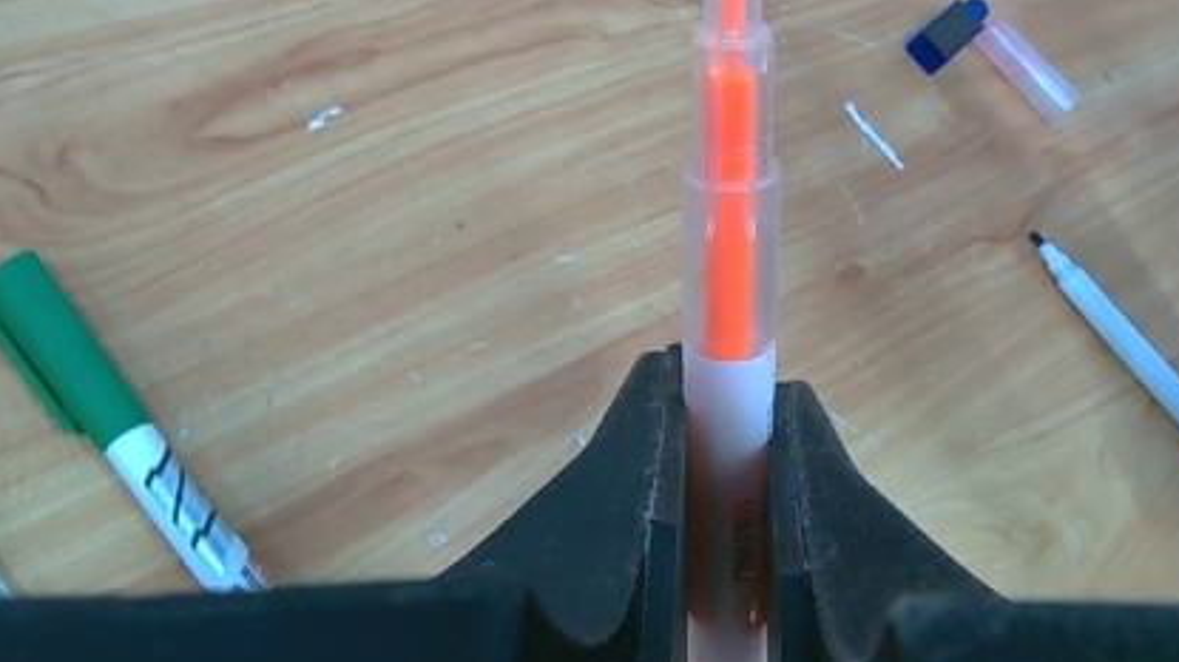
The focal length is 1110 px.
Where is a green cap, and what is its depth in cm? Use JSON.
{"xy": [29, 316], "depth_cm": 21.3}
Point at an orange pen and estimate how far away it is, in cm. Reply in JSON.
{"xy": [731, 177], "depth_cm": 10.5}
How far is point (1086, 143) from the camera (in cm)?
37.2
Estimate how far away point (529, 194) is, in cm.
27.9
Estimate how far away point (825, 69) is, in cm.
33.6
